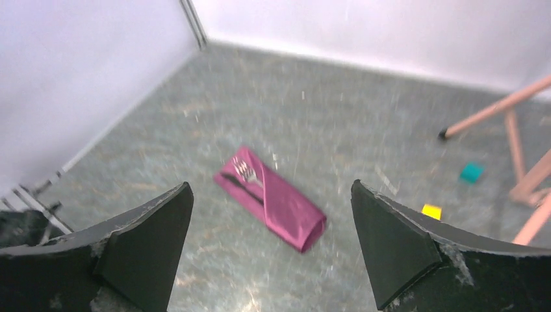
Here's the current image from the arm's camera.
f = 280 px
Looking at this photo, what's the depth of point <14, 180>? I need it in mm. Roughly is fine.
approx. 720 mm
Range to point <125, 45>? I need it in mm. Roughly is fine.
approx. 842 mm
From the camera's point of view, which is nearer: point <522, 78> or point <109, 165>?
point <522, 78>
